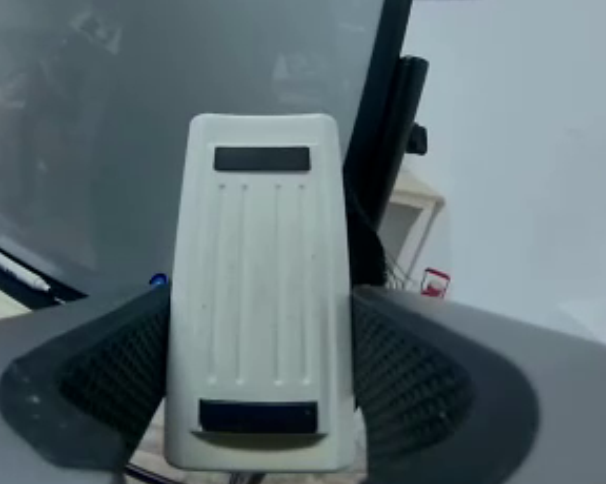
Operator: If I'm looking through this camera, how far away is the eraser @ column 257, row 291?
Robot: Depth: 0.096 m.
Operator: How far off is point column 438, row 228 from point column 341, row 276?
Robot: roughly 1.500 m
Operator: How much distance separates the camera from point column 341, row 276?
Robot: Roughly 0.100 m.
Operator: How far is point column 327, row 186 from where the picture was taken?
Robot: Point column 327, row 186 sits about 0.102 m away.
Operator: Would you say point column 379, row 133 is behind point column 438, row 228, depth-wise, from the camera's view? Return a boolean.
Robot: false
